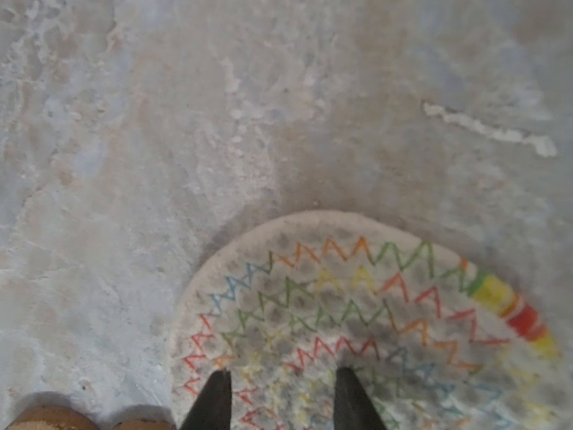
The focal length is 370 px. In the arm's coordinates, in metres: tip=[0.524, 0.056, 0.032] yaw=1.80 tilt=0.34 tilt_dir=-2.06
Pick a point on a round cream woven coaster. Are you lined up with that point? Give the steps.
Round cream woven coaster: at (365, 312)
Spot straight below the gripper: (285, 370)
Gap right in the picture ≈ 0.020 m
Gap up in the picture ≈ 0.020 m
Picture right, in the arm's axes = (cos(yaw), sin(yaw)) = (cos(1.80), sin(1.80)) = (-0.227, 0.974)
Picture up, in the arm's axes = (-sin(yaw), cos(yaw)) = (-0.974, -0.227)
Move = gap right × picture right + gap up × picture up = 0.020 × (-0.227, 0.974) + 0.020 × (-0.974, -0.227) = (-0.024, 0.015) m
Goal = tip + move = (0.524, 0.056) + (-0.024, 0.015) = (0.500, 0.071) m
Distance to move = √((-0.024)² + 0.015²) = 0.028 m
Lined up (within 0.02 m)? 0.028 ≥ 0.02, so no
